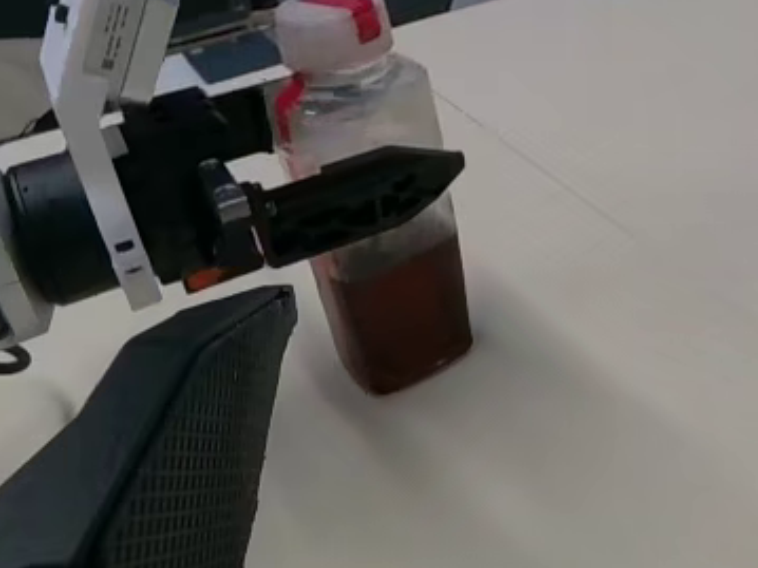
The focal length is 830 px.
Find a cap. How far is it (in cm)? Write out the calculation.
Pixel: (330, 30)
Opposite edges: (276, 40), (386, 18)
Size in the image = √((386 − 276)² + (40 − 18)²) = 112 px
True size ≈ 4.0 cm
Depth = focal length × true size / size in the image = 830 × 4.0 / 112 = 29.6 cm
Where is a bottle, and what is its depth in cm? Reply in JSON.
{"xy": [391, 290], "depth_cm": 33.3}
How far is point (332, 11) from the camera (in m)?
0.292
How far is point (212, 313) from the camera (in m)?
0.087
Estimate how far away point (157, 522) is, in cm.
6.4
